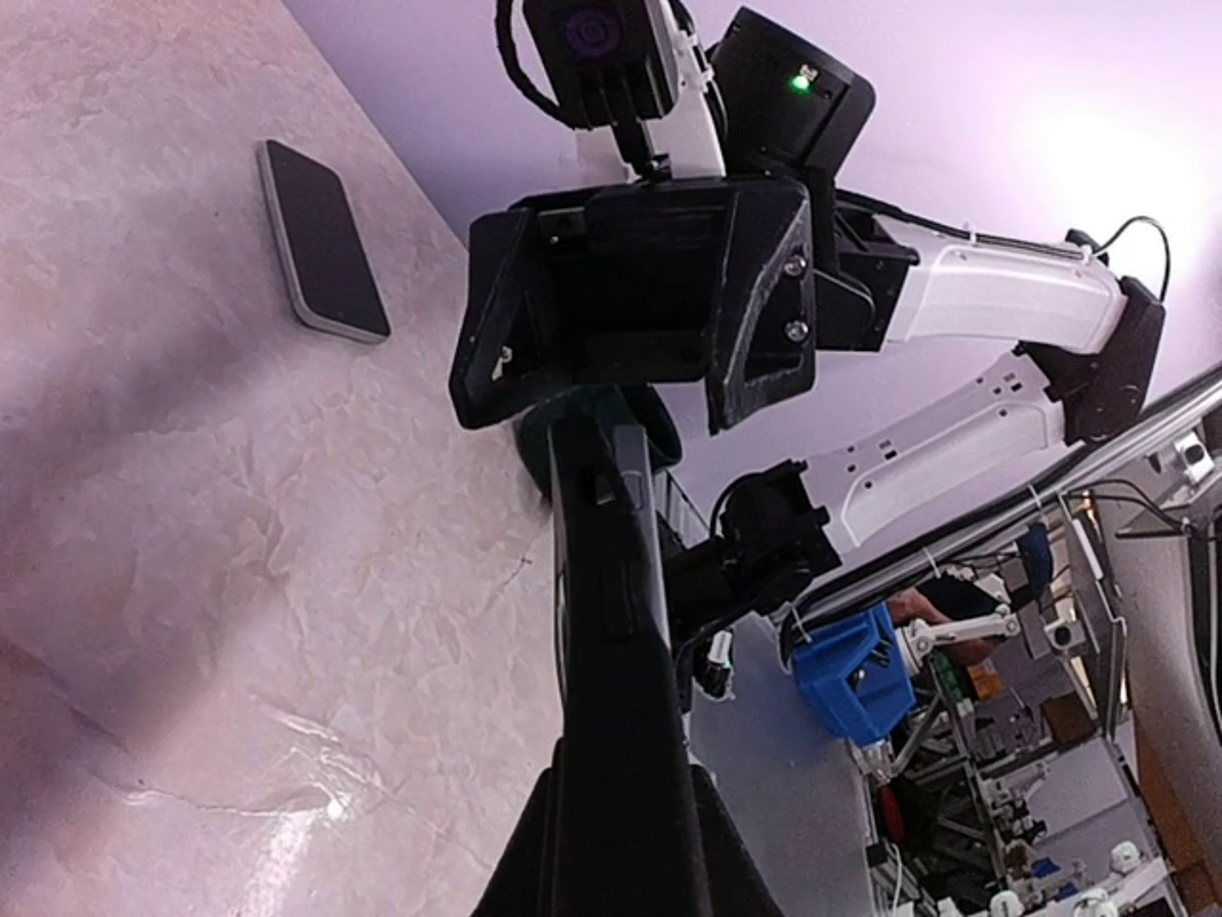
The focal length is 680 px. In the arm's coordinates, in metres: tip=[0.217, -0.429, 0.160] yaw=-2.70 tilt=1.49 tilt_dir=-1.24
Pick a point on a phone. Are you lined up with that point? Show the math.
Phone: at (333, 291)
Going straight down, the gripper lands at: (202, 890)
Error right in the image ≈ -0.076 m (measured in the arm's xy plane; from this camera angle, the point appears right of the landing spot)
Error up in the image ≈ 0.285 m
Image right, in the arm's axes = (cos(yaw), sin(yaw)) = (cos(-2.70), sin(-2.70)) = (-0.904, -0.427)
Image up, in the arm's axes = (-sin(yaw), cos(yaw)) = (0.427, -0.904)
Move = error right × image right + error up × image up = -0.076 × (-0.904, -0.427) + 0.285 × (0.427, -0.904) = (0.190, -0.225) m
Goal = tip + move = (0.217, -0.429) + (0.190, -0.225) = (0.407, -0.654) m
Distance to move = √(0.190² + (-0.225)²) = 0.294 m
Lined up (within 0.02 m)? 0.294 ≥ 0.02, so no
